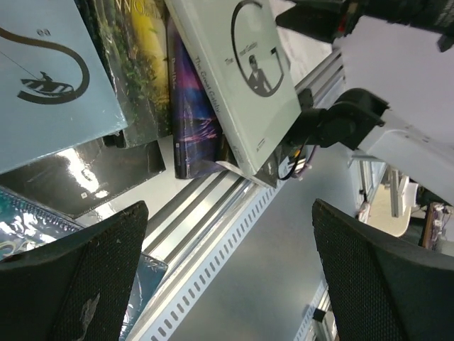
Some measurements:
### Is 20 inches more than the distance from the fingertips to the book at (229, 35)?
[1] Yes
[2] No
[1] Yes

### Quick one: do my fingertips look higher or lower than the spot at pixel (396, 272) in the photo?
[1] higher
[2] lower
[1] higher

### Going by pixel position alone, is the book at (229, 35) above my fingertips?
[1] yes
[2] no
[1] yes

